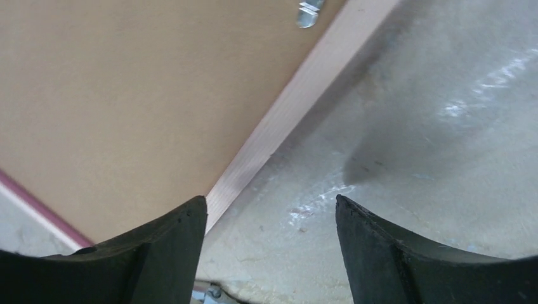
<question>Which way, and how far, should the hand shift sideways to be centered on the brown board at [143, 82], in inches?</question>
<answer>Left by 3.0 inches.</answer>
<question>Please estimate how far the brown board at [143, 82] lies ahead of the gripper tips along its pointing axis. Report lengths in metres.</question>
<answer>0.060 metres.</answer>
